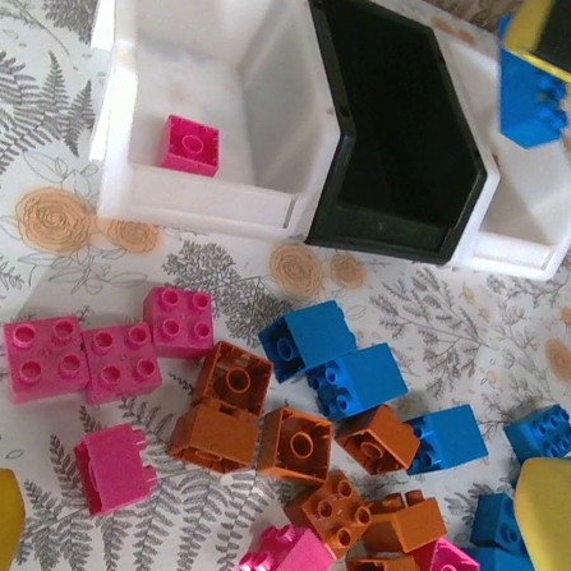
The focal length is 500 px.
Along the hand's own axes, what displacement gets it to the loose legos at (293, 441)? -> 1.6 cm right, 10.3 cm down and 13.3 cm forward
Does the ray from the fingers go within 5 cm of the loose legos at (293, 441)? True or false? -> False
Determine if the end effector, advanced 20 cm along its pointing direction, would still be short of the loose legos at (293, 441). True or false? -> False
